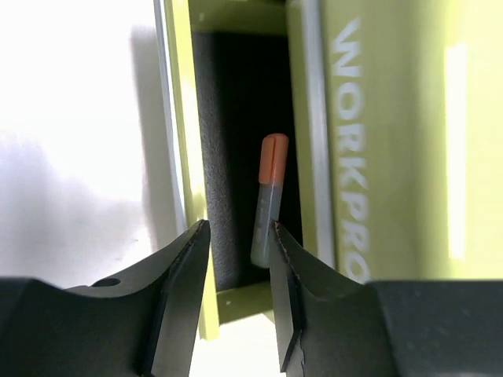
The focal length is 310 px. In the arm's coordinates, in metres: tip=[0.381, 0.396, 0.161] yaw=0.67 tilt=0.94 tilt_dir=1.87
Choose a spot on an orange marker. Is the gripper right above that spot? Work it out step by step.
Orange marker: at (275, 144)
Where the gripper would land: (201, 214)
Offset right in the image ≈ 0.079 m
Offset up in the image ≈ 0.055 m
Image right, in the arm's axes = (cos(yaw), sin(yaw)) = (cos(0.67), sin(0.67)) = (0.784, 0.621)
Image up, in the arm's axes = (-sin(yaw), cos(yaw)) = (-0.621, 0.784)
Move = offset right * image right + offset up * image up = 0.079 * (0.784, 0.621) + 0.055 * (-0.621, 0.784) = (0.028, 0.092) m
New position = tip + move = (0.381, 0.396) + (0.028, 0.092) = (0.409, 0.488) m
Length of the move = sqrt(0.028^2 + 0.092^2) = 0.096 m
Lined up (within 0.02 m)? 0.096 >= 0.02, so no
